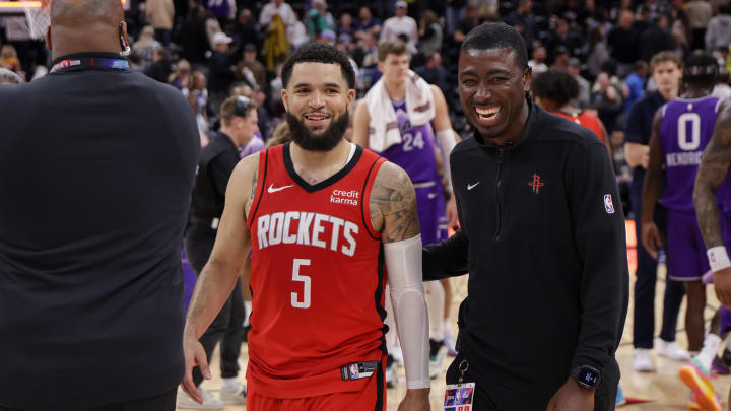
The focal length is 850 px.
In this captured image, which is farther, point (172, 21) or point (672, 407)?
point (172, 21)

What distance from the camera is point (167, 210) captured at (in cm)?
245

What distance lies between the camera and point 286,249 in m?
2.98

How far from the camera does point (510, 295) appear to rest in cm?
276

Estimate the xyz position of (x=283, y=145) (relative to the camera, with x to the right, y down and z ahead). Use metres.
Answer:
(-0.32, -0.23, 3.27)

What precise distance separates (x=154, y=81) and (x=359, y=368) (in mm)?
1215

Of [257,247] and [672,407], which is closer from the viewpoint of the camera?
[257,247]

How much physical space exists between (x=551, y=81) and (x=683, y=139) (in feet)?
4.10

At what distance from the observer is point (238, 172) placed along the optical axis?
3170 millimetres

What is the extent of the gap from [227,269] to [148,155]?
34.8 inches

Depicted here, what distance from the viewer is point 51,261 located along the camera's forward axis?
229 cm

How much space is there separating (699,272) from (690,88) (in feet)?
4.32

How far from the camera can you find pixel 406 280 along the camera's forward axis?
3.05 metres

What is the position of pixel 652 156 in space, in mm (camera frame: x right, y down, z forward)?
(2076, -353, 6129)

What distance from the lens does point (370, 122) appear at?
631 cm

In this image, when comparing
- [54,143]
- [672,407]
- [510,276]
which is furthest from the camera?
[672,407]

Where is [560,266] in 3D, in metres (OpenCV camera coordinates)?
(0.62, 0.19, 2.69)

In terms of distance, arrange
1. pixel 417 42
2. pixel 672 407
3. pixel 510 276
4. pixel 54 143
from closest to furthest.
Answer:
pixel 54 143 → pixel 510 276 → pixel 672 407 → pixel 417 42

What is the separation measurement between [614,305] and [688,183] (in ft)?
12.6

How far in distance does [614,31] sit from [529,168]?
53.8 ft

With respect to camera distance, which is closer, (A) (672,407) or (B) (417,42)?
(A) (672,407)

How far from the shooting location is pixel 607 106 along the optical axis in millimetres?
14961

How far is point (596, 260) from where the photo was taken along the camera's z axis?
2.62 meters
